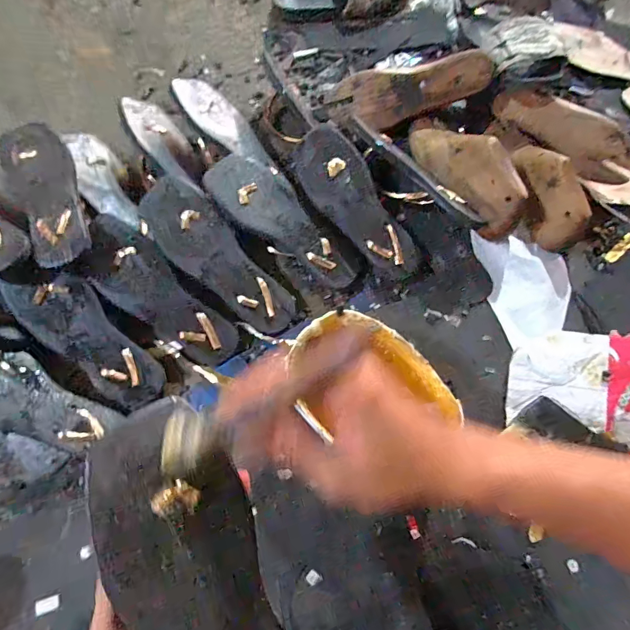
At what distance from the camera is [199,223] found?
519 millimetres

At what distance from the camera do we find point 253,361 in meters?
0.536

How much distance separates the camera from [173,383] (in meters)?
0.522

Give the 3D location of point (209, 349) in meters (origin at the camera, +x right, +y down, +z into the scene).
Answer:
(-0.140, 0.045, 0.531)

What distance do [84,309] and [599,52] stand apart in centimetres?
93.0

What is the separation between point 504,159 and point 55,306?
0.585 m

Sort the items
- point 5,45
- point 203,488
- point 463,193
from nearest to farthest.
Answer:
point 203,488
point 463,193
point 5,45

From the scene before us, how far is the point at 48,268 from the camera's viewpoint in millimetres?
480

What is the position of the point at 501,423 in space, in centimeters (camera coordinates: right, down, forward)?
(22.3, 13.0, 48.0)

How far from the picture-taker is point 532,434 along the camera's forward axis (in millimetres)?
458

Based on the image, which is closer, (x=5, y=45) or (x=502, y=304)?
(x=502, y=304)

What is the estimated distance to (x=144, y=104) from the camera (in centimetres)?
58.3

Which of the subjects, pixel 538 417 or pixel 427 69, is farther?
pixel 427 69

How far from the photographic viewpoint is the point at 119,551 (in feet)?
0.731

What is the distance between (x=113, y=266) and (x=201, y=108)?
10.27 inches

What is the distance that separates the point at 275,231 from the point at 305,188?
2.86 inches

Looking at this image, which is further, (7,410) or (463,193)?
(463,193)

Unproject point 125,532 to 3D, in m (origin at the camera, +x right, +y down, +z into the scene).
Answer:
(-0.107, 0.123, 0.227)

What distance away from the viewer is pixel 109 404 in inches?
19.70

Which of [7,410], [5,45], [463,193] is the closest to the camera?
[7,410]

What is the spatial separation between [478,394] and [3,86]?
860mm

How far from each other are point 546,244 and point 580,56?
1.311ft

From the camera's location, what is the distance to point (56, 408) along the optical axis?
19.13 inches
